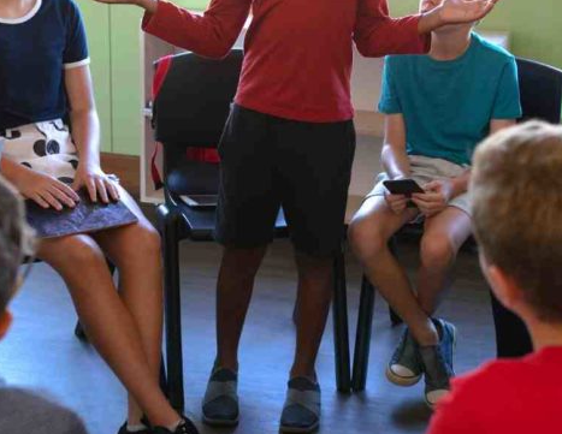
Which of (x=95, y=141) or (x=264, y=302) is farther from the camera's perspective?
(x=264, y=302)

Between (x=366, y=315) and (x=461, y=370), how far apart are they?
328mm

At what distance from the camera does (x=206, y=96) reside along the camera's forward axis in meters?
3.14

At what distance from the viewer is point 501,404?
1160 millimetres

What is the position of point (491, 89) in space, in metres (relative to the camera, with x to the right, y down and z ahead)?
(0.53, -0.32, 2.87)

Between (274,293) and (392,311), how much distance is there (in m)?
0.42

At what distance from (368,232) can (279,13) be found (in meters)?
0.59

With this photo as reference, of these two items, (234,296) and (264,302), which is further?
(264,302)

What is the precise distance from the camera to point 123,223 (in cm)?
256

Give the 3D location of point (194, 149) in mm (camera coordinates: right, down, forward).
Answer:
(-251, -196, 3314)

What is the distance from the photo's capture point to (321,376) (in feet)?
9.83

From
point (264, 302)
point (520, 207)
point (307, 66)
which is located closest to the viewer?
point (520, 207)

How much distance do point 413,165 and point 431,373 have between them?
0.53 meters

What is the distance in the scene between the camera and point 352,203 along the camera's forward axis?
418 centimetres

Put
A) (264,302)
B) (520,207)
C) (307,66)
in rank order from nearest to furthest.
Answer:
(520,207)
(307,66)
(264,302)

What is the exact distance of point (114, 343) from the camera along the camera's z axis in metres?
2.43

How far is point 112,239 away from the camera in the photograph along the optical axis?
8.48ft

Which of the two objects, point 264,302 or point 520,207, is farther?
point 264,302

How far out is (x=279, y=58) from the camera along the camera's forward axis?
251 centimetres

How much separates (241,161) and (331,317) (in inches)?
36.1

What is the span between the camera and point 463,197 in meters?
2.84

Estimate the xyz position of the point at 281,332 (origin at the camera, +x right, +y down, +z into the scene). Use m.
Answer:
(0.00, 0.32, 3.24)

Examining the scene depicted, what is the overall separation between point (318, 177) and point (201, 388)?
69cm
